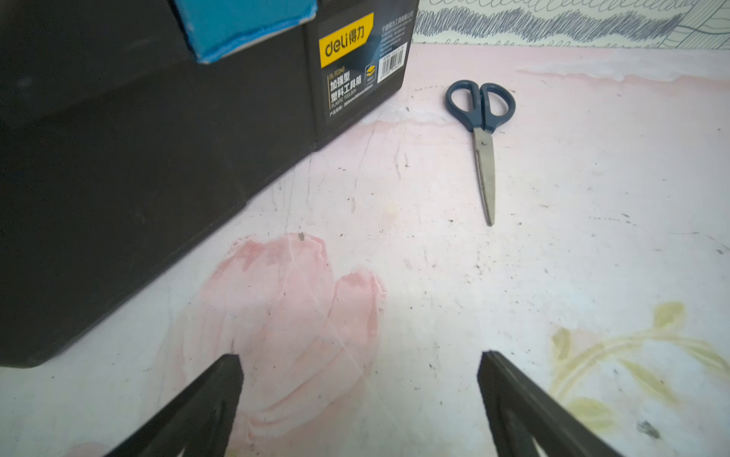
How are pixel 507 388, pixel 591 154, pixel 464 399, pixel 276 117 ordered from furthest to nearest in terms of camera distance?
pixel 591 154
pixel 276 117
pixel 464 399
pixel 507 388

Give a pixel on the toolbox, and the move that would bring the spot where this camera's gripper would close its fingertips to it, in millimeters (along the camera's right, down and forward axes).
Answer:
(157, 158), offset (-90, -77, 19)

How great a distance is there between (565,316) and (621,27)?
18.27 inches

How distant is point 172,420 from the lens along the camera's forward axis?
0.214ft

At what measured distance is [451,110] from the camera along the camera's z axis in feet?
0.84

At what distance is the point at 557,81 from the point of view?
30.0cm

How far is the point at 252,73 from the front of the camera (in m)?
0.13

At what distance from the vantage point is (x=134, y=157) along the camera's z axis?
10.6cm

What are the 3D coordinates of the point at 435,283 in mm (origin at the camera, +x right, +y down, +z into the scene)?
(48, 36, 163)

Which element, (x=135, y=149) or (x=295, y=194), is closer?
(x=135, y=149)

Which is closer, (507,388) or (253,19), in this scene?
(507,388)

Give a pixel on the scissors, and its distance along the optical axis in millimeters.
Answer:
(484,130), 238 millimeters

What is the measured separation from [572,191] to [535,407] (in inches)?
7.92

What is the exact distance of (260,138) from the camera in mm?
158

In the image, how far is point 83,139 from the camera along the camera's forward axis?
90mm

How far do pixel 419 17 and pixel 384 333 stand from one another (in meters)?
0.39

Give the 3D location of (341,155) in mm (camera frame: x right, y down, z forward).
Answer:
(-16, -54, 222)

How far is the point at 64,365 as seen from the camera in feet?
0.43

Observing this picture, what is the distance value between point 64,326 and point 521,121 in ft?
1.20
